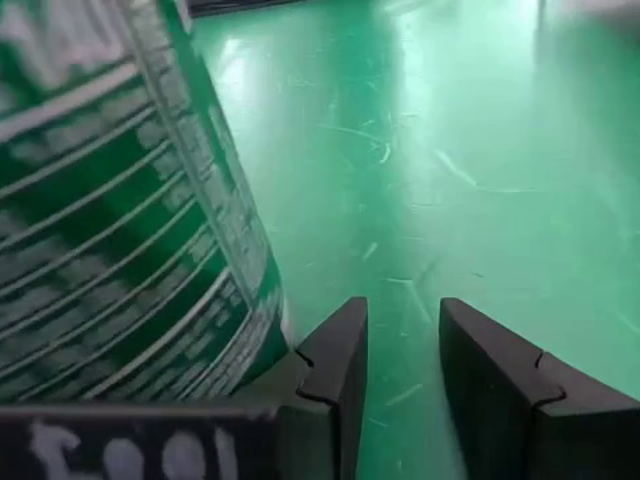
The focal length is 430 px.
is the spot at x=515, y=354 nearer to camera compared to the spot at x=638, y=235
(Y/N)
Y.
is the spot at x=235, y=446 nearer to camera compared to the spot at x=610, y=122
(Y/N)
Y.
is the spot at x=358, y=226 nearer to camera compared to the spot at x=502, y=100
(Y/N)
Y.
Give me the range from the camera to the spot at x=576, y=251. (Unit: millimetres)
120
